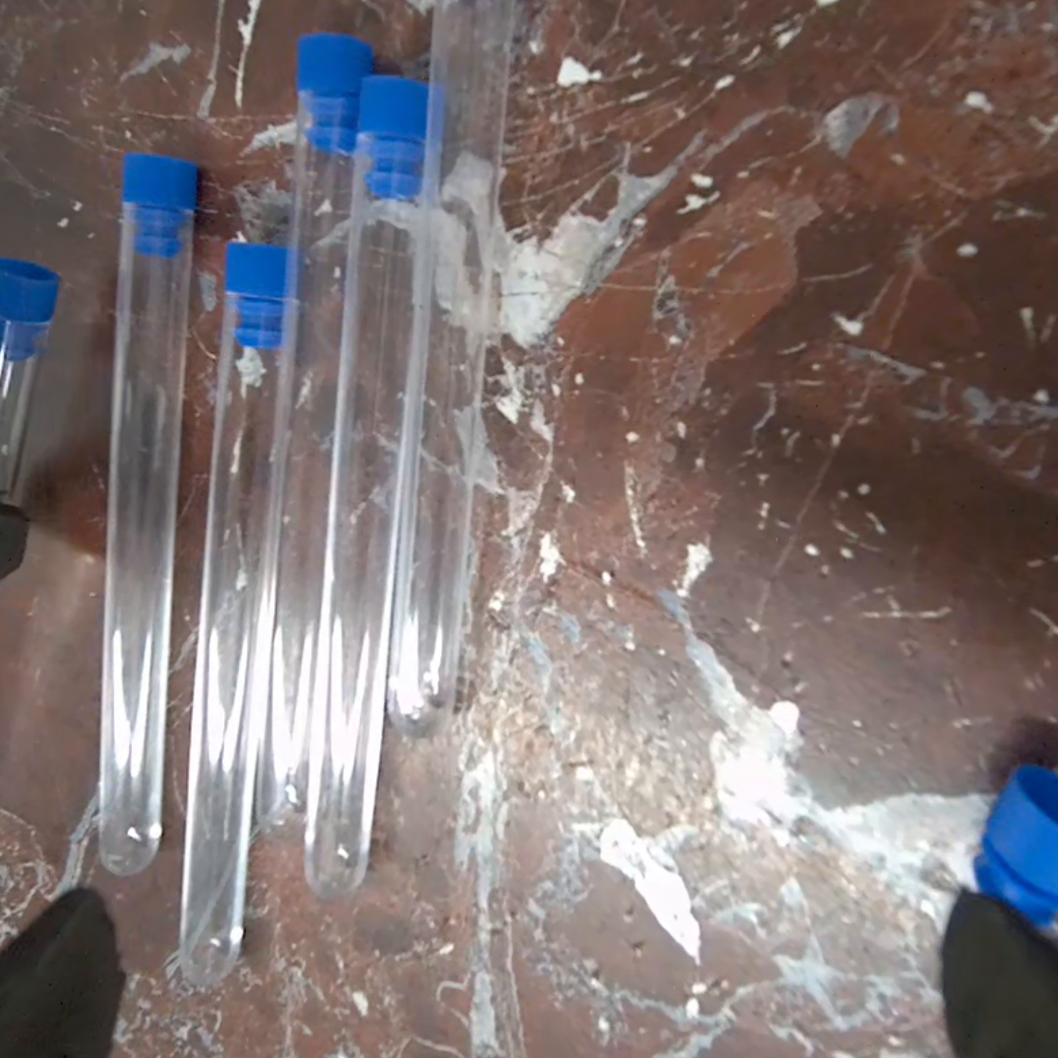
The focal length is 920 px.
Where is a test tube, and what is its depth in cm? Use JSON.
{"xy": [158, 178], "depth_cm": 20.3}
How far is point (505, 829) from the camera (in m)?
0.189
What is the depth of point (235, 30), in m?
0.207
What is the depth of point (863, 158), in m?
0.155
